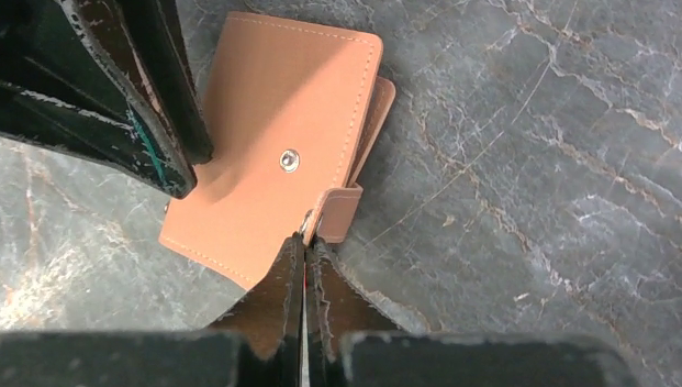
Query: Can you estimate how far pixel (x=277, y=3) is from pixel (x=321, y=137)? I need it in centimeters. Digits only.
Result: 7.0
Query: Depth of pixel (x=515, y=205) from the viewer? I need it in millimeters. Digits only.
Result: 185
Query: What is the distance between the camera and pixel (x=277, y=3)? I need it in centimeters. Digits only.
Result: 20.2
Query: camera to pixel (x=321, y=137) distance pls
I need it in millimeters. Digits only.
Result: 174
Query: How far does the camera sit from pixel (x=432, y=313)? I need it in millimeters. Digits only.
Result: 194
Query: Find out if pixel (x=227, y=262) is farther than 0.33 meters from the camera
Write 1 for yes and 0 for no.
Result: 0
